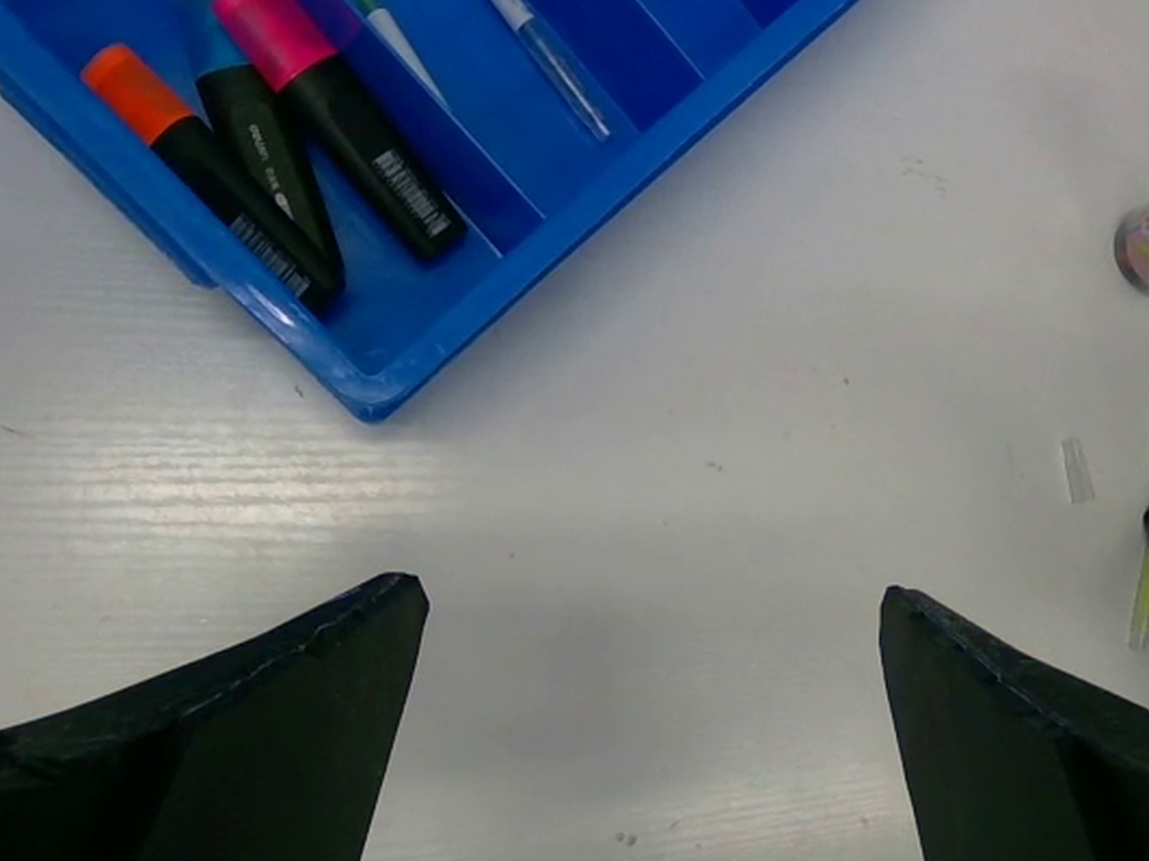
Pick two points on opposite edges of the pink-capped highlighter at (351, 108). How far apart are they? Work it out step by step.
Real span: about 2.4 cm
Opposite edges: (316, 137), (370, 93)
Apparent span = sqrt((370 - 316)^2 + (137 - 93)^2) = 70 px
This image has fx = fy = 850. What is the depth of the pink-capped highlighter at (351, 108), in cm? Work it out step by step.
Distance from the camera = focal length * real span / apparent span = 850 * 2.4 / 70 = 29.1 cm
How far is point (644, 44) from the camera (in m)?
0.312
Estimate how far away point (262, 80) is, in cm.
29.0
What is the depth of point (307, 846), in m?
0.108
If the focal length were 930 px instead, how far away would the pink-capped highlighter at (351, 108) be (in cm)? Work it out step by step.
Distance from the camera = focal length * real span / apparent span = 930 * 2.4 / 70 = 31.9 cm
